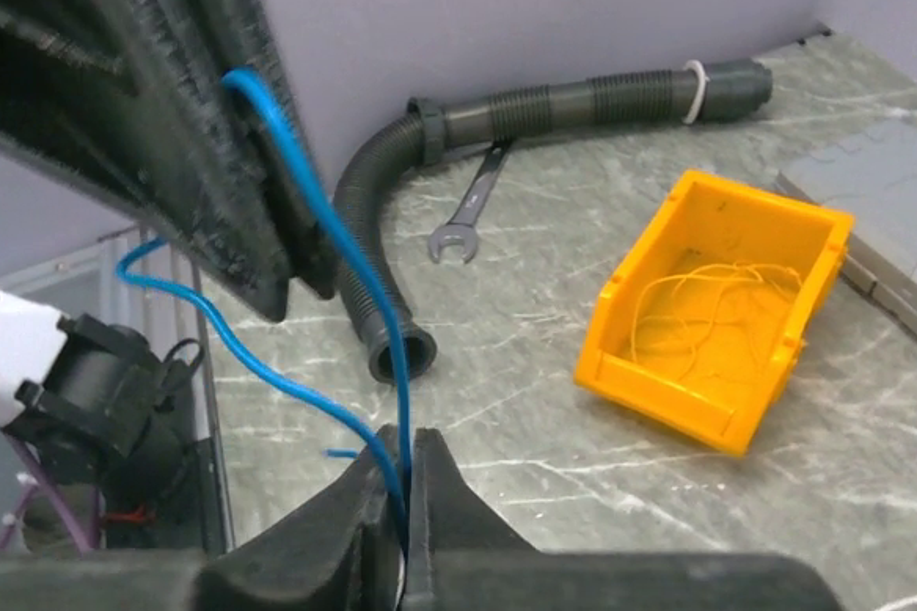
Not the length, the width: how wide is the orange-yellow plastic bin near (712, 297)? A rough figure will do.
around 12 cm
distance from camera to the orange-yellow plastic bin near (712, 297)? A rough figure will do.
around 53 cm
